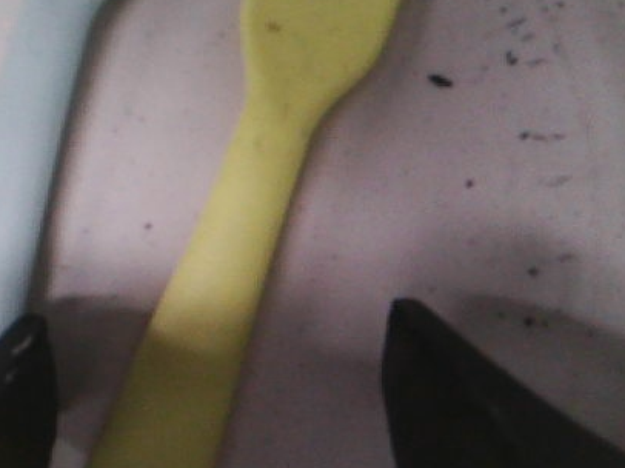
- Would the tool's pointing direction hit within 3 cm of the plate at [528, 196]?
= no
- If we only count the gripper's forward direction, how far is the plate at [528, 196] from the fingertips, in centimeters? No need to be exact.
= 2
